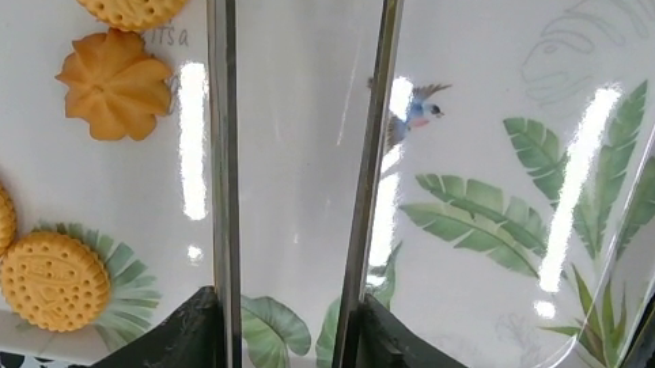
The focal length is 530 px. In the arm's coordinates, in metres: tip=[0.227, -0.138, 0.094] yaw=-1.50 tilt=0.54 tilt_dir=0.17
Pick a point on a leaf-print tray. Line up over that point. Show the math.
Leaf-print tray: at (563, 91)
Where the gripper would land: (303, 218)
Gap right in the image ≈ 0.098 m
Gap up in the image ≈ 0.054 m
Image right, in the arm's axes = (cos(yaw), sin(yaw)) = (cos(-1.50), sin(-1.50)) = (0.071, -0.997)
Image up, in the arm's axes = (-sin(yaw), cos(yaw)) = (0.997, 0.071)
Move = gap right × image right + gap up × image up = 0.098 × (0.071, -0.997) + 0.054 × (0.997, 0.071) = (0.061, -0.094) m
New position = tip + move = (0.227, -0.138) + (0.061, -0.094) = (0.288, -0.232) m
Distance to move = √(0.061² + (-0.094)²) = 0.112 m
Lined up before moving (within 0.02 m)? 0.112 ≥ 0.02, so no
